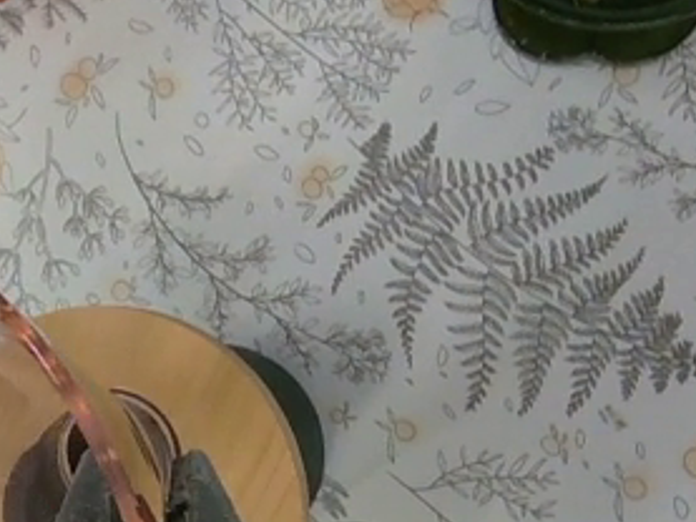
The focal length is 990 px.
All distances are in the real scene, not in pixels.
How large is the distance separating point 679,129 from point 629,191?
28 millimetres

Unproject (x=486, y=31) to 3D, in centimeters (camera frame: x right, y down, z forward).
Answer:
(5.2, -8.9, 41.2)

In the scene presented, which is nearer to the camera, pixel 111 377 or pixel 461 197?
pixel 111 377

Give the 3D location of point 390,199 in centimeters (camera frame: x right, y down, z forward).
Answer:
(1.6, -2.4, 41.2)

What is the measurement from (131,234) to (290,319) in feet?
0.260

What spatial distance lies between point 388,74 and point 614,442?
170mm

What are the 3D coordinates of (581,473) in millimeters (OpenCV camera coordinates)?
(89, 83, 396)

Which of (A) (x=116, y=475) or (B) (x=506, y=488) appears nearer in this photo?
(A) (x=116, y=475)

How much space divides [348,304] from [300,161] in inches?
2.47

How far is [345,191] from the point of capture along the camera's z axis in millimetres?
415

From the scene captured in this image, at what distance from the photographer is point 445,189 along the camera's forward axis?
41.0 cm

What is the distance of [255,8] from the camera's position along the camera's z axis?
42.4 centimetres

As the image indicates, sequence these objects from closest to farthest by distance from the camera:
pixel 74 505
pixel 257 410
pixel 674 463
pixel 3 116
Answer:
pixel 74 505, pixel 257 410, pixel 674 463, pixel 3 116

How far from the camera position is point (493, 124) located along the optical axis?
0.409 metres

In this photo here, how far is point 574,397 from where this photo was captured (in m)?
0.399

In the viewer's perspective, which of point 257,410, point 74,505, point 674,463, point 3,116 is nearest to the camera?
point 74,505

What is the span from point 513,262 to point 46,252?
199mm

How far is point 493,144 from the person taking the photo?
1.341 ft

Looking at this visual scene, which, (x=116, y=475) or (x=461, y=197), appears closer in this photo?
(x=116, y=475)

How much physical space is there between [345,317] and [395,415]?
0.147 ft

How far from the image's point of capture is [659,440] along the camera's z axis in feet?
1.292

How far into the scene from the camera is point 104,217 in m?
0.427

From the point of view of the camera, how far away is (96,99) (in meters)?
0.431
